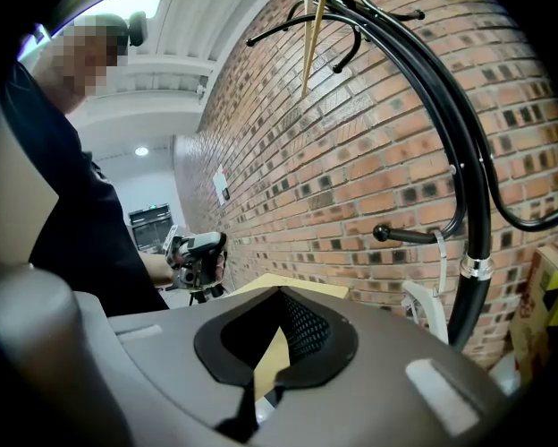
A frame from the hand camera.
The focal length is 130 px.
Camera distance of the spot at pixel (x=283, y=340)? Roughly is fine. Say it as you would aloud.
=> Thirty-three centimetres
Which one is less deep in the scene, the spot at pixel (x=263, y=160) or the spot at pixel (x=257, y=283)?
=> The spot at pixel (x=263, y=160)
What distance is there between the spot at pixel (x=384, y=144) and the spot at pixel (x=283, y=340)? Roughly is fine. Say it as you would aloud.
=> Sixty-three centimetres
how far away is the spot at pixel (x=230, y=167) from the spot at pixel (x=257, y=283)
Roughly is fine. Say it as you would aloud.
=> Eighty-four centimetres
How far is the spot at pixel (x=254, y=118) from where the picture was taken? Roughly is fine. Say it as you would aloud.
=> Sixty centimetres
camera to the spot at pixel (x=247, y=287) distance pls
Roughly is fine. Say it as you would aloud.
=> Seventy-nine centimetres
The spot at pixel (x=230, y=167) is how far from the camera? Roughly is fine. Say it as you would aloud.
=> Ninety-three centimetres
